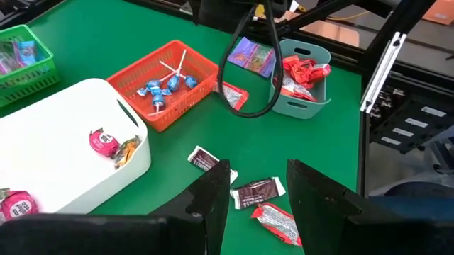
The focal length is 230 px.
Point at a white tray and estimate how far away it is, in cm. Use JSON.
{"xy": [52, 166], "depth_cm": 31.8}
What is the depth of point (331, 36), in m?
0.586
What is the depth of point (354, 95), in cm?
47.2
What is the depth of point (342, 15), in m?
2.250
